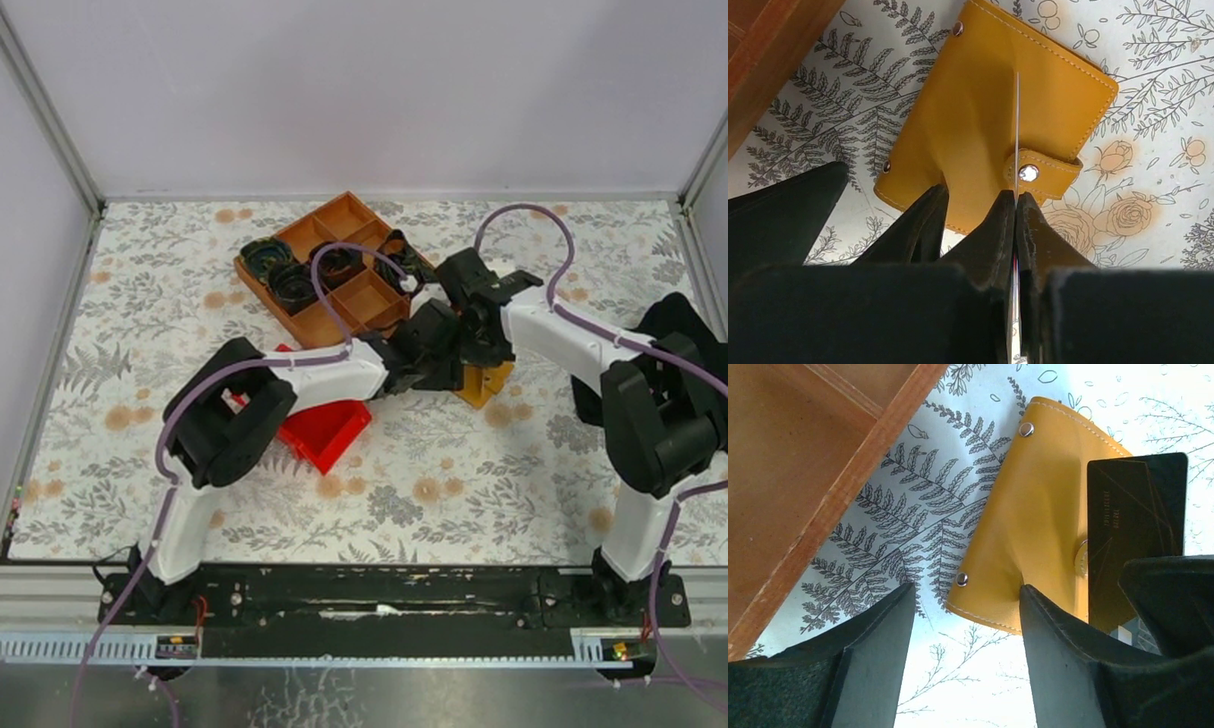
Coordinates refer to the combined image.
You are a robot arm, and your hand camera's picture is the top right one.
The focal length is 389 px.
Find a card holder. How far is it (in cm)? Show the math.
Pixel: (993, 118)
Endpoints: (951, 230), (1047, 37)
Apparent size = sqrt((1047 - 951)^2 + (230 - 37)^2) = 216 px
Real size ≈ 10.0 cm
Distance = focal length * real size / apparent size = 389 * 10.0 / 216 = 18.0 cm
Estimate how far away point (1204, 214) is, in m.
0.227
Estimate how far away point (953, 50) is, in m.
0.162
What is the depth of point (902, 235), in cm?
13.0
